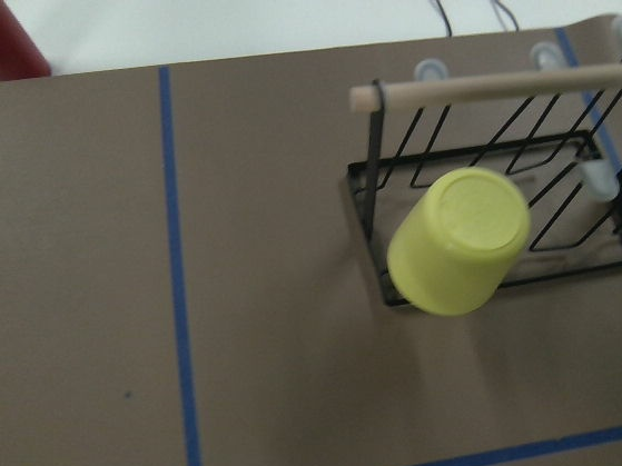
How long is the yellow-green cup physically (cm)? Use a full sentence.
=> Based on the photo, the length of the yellow-green cup is estimated at 9.7 centimeters.
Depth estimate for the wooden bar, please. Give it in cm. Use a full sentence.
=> From the lens, the wooden bar is about 28.1 centimeters away.
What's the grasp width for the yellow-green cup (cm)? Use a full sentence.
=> The estimated width of the yellow-green cup is 6.4 centimeters.
